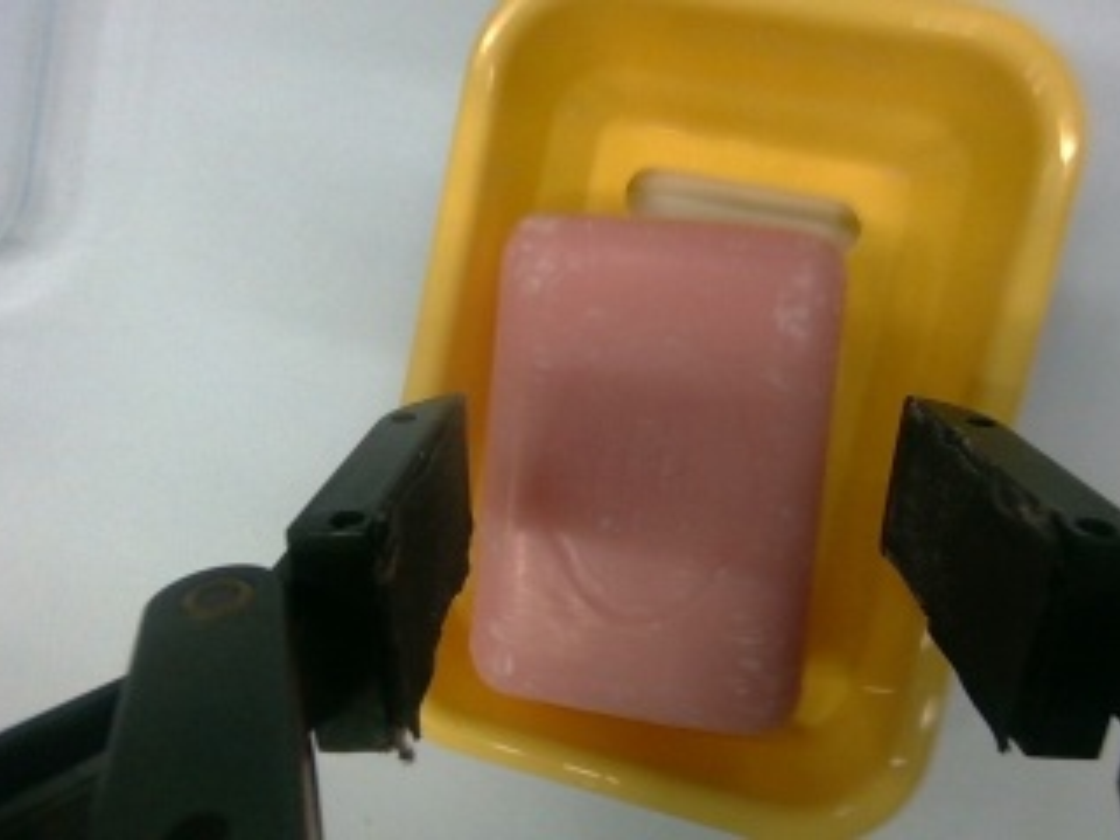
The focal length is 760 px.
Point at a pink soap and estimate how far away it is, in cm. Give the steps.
Location: (659, 463)
Edge pixels: (488, 427), (825, 470)
Apparent size = √((825 - 488)² + (470 - 427)²) = 340 px
Real size ≈ 4.2 cm
Depth = focal length × real size / apparent size = 760 × 4.2 / 340 = 9.4 cm
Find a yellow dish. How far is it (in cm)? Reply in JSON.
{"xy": [1020, 159], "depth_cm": 10.9}
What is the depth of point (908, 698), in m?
0.113
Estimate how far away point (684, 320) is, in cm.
9.2
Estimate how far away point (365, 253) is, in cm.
15.9
